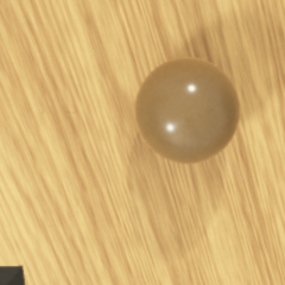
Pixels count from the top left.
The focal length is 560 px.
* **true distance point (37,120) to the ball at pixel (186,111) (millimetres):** 105
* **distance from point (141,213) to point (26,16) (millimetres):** 130
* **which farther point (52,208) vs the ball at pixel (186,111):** point (52,208)
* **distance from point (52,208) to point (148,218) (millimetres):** 60
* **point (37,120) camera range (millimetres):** 342
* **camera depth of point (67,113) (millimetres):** 340
